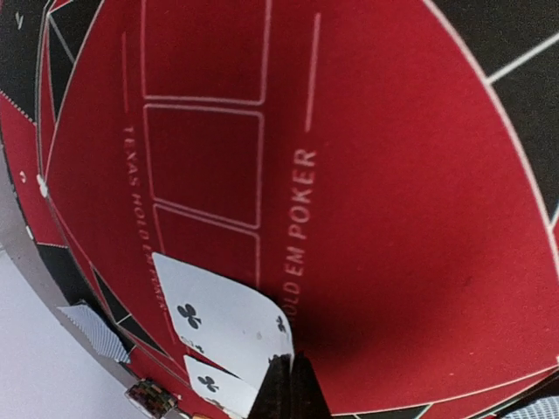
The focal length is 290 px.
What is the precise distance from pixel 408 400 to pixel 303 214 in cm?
9.2

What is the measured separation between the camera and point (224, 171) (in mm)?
85

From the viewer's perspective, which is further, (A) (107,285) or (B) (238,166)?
(A) (107,285)

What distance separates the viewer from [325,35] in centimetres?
5.7

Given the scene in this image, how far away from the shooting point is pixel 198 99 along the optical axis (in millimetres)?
77

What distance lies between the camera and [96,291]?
0.174 m

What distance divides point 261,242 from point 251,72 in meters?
0.050

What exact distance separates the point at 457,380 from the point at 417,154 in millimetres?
86

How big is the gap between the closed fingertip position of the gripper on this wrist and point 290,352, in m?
0.008

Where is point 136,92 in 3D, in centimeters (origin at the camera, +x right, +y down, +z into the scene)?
(-5.1, -4.2, 8.5)

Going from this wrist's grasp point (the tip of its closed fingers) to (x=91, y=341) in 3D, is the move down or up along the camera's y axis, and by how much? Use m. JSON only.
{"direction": "down", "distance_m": 0.073}

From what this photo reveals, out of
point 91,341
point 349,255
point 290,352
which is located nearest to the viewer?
point 349,255

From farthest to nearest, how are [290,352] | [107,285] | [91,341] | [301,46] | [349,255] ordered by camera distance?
[91,341] → [107,285] → [290,352] → [349,255] → [301,46]

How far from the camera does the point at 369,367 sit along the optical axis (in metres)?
0.099

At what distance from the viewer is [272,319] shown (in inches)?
4.06

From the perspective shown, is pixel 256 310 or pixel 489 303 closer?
pixel 489 303

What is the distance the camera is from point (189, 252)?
108 millimetres

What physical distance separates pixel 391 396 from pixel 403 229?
0.080m

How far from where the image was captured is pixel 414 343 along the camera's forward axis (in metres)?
0.086

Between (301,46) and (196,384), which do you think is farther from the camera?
(196,384)

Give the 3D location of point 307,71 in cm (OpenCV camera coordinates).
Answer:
(0.4, -3.4, 6.3)

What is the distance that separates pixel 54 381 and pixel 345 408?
454 millimetres

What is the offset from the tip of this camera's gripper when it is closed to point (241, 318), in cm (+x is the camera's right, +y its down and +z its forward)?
(-1.9, -1.3, 1.8)

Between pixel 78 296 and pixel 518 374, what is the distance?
0.296 meters

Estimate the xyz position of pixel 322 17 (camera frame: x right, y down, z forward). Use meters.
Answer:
(0.008, -0.045, 0.055)

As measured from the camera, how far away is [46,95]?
0.354 feet

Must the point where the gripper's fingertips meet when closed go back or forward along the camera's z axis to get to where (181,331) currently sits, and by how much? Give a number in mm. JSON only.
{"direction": "forward", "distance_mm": 47}
